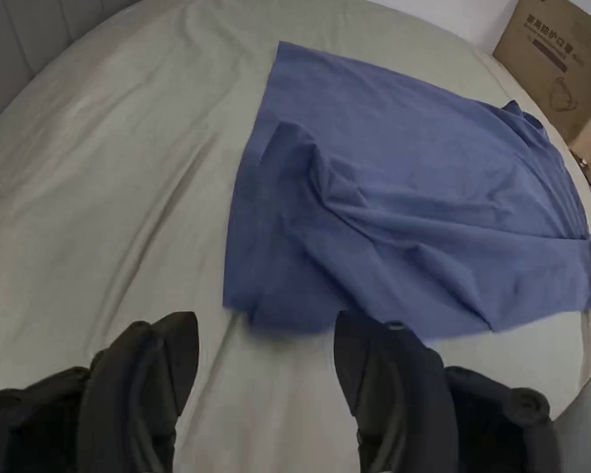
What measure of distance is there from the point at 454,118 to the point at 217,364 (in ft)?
1.32

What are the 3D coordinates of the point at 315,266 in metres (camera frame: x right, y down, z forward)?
(0.013, 0.020, 0.164)

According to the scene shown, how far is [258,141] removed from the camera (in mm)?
206

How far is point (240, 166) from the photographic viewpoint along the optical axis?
19.1 cm

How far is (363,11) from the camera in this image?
502 millimetres

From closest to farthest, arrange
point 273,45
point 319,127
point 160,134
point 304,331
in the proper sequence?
point 304,331, point 160,134, point 319,127, point 273,45

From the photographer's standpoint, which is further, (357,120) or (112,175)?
(357,120)

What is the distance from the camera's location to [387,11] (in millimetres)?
572

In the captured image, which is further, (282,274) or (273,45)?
(273,45)

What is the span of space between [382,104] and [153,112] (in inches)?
10.39

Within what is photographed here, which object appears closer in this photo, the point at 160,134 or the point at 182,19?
the point at 160,134

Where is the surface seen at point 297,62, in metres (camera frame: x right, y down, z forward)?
(0.009, -0.230, 0.281)

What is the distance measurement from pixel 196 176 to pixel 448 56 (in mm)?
670

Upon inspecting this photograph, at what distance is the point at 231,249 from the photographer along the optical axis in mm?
161

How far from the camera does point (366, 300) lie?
158 millimetres

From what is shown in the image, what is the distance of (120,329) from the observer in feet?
0.41

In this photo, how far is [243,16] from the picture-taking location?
35.5 centimetres

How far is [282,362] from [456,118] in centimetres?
38.1

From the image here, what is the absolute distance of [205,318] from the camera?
14.1 cm

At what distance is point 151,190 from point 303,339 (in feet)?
0.51

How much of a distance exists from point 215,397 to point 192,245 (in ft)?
0.32

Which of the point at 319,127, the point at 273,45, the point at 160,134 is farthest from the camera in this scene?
the point at 273,45

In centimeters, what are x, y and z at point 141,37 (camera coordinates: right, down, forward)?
(-26.4, -34.9, 28.5)
